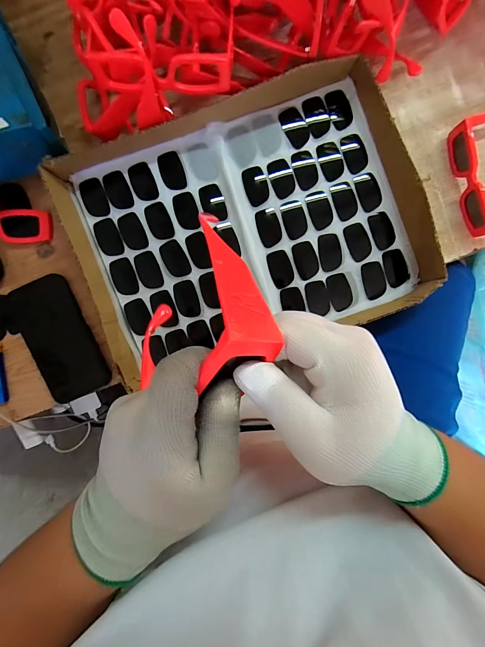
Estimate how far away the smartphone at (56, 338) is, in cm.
42.2
